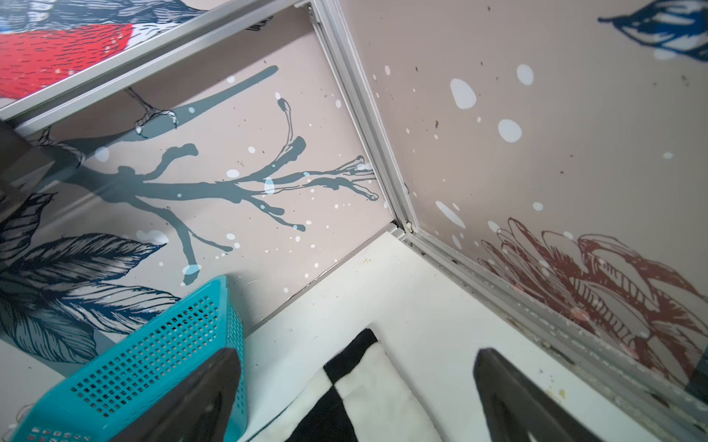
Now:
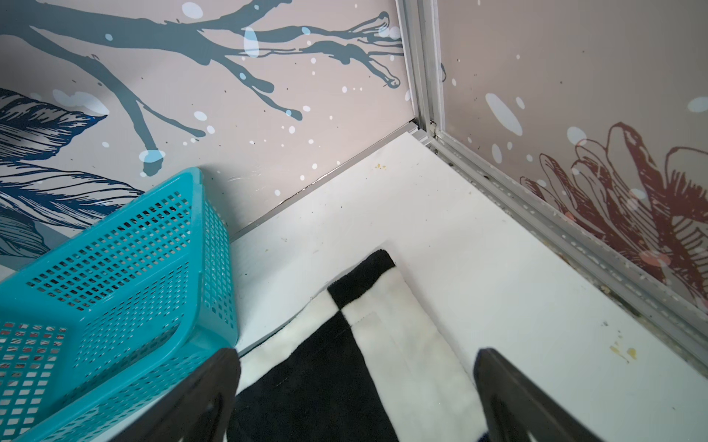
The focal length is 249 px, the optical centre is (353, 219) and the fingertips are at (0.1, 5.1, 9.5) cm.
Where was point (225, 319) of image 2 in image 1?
[237, 405]
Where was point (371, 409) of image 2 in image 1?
out of view
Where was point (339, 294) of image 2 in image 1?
[333, 371]
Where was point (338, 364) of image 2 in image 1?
[332, 437]
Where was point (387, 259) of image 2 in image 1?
[371, 336]
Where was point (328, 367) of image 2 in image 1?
[323, 439]
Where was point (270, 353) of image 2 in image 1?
[274, 434]
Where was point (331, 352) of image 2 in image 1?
[326, 426]
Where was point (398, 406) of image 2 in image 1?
out of view
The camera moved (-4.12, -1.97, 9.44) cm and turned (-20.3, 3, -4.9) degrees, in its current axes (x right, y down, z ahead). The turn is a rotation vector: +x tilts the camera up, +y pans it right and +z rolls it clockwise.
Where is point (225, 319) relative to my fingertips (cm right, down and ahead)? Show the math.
In image 1: (237, 405)
Lens distortion: small, but non-square pixels can throw off triangulation
Depth by eye ~ 28.6 cm
Right of the camera ~ -14.8 cm
Down from the camera ~ 10.9 cm
From the fingertips = (right, down, depth) - fingertips = (-14.8, 10.9, 28.6) - (0.1, 5.1, 9.5) = (-14.9, 5.8, 19.1) cm
Between the fingers? no
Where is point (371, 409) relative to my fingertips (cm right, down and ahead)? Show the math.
In image 1: out of view, so can't triangulate
Depth by eye ~ 21.8 cm
Right of the camera ~ 1.5 cm
Down from the camera ~ 15.7 cm
From the fingertips = (right, down, depth) - fingertips = (1.5, 15.7, 21.8) - (0.1, 5.1, 9.5) = (1.4, 10.6, 12.3) cm
Between the fingers? no
